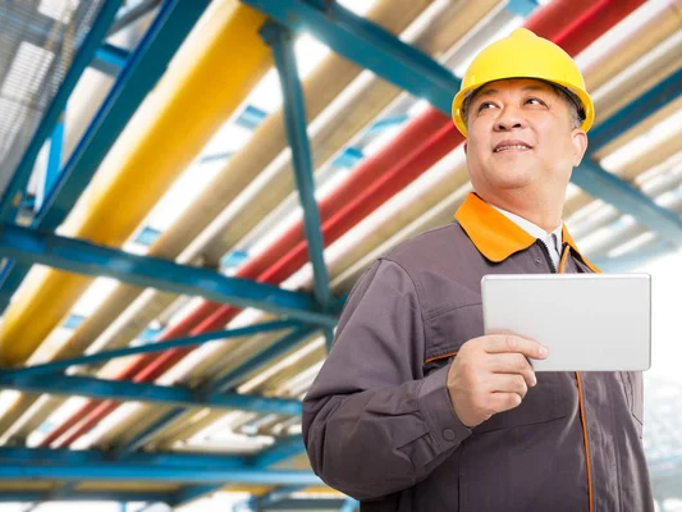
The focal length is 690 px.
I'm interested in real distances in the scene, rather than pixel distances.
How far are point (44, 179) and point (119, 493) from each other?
448 inches

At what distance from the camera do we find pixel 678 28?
4112mm

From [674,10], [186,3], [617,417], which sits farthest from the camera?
[674,10]

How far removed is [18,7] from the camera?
3.44m

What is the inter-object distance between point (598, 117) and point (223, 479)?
398 inches

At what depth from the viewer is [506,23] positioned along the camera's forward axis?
168 inches

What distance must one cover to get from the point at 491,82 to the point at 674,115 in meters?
3.72

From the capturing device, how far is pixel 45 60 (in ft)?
12.4

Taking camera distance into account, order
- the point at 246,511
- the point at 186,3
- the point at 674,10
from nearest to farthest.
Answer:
the point at 186,3 < the point at 674,10 < the point at 246,511

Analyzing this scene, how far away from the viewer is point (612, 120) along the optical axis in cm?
478

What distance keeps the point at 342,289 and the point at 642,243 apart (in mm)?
2912

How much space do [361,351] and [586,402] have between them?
49 centimetres

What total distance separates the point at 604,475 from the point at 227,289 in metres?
4.86

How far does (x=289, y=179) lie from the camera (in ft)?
17.5

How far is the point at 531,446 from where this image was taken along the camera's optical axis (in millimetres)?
1353

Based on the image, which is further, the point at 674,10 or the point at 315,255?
the point at 315,255

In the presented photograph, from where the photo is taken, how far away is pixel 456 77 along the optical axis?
4.11 m

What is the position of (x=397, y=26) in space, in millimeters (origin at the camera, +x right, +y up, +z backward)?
(323, 1317, -3977)

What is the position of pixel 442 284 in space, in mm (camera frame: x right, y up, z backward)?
(213, -61, -1462)

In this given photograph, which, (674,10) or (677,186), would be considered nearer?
(674,10)

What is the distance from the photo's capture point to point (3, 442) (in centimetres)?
1156

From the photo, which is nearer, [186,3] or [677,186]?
[186,3]

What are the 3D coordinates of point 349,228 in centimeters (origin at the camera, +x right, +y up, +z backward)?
(7, 23, -576)
